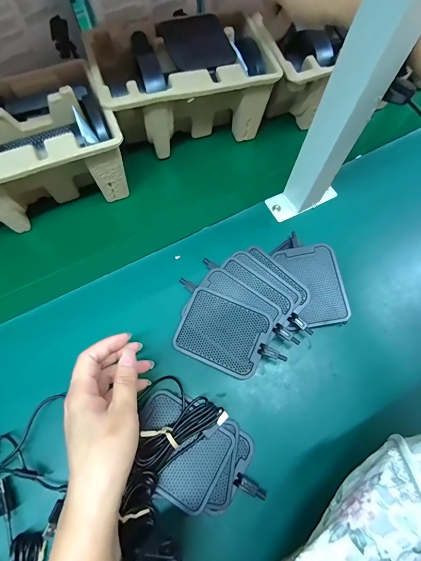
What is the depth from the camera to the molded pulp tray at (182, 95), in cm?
42.5
